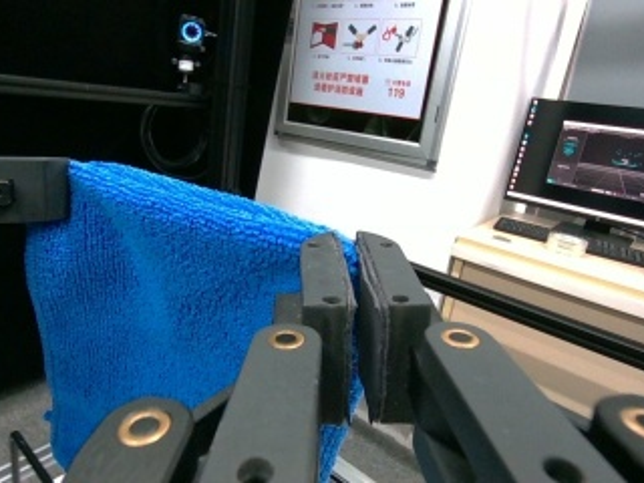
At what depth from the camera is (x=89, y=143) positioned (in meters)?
1.21

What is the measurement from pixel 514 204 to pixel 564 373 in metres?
0.64

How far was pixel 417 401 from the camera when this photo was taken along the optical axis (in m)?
0.08

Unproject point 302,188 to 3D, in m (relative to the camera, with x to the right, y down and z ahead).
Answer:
(-0.071, -0.195, 1.604)

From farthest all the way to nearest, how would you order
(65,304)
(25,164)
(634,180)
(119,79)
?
(634,180) > (119,79) > (65,304) > (25,164)

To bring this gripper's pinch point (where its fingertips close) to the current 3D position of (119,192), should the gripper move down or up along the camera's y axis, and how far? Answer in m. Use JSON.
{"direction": "up", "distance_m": 0.027}

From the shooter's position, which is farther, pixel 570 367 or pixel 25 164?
pixel 570 367

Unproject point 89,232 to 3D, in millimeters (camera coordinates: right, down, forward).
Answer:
(-93, -4, 170)

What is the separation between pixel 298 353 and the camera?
0.07 metres

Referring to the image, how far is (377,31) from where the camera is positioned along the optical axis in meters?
1.31

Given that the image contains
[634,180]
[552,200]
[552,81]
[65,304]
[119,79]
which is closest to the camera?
[65,304]

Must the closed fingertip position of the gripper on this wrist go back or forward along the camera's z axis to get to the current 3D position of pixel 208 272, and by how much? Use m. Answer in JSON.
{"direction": "forward", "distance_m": 0.040}

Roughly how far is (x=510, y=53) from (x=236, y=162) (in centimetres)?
88.5

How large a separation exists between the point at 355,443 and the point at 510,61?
51.16 inches

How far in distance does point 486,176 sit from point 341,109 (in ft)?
1.67

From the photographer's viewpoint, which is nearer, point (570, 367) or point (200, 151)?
point (570, 367)

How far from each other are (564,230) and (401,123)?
66.3 centimetres

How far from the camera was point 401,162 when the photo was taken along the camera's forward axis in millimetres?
1337

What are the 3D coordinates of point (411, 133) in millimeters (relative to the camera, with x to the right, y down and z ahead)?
(265, -319, 1306)

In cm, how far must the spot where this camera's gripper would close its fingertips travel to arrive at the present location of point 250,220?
4.0

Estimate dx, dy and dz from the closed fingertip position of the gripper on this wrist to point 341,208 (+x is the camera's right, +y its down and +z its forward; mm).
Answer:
(60, -123, 1399)

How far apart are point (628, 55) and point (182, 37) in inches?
57.50

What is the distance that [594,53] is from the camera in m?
1.56

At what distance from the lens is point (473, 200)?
1.35m

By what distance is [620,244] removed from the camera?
137.4 centimetres

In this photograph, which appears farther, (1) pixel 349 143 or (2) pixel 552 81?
(2) pixel 552 81

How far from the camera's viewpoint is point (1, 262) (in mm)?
1179
